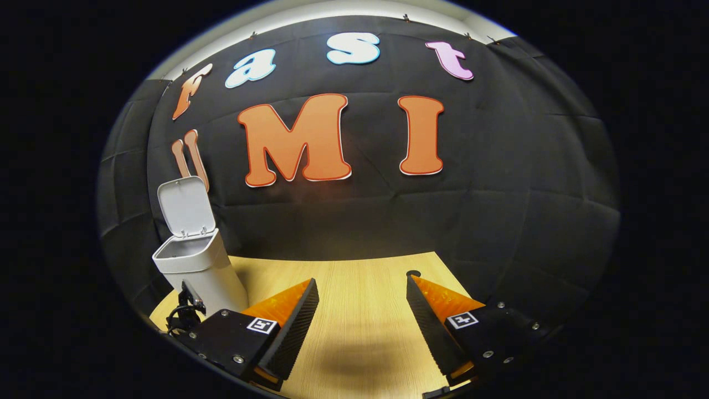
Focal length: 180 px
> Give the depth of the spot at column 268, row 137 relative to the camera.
51.4 centimetres
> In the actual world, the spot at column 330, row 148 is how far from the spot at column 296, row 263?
57.0 centimetres
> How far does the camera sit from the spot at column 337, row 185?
59.2 centimetres
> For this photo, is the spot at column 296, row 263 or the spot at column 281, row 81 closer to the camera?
The spot at column 281, row 81
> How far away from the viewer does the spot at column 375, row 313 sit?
46.5 centimetres
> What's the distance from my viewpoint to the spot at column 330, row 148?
54.0 centimetres
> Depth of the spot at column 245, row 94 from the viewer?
44.6 centimetres
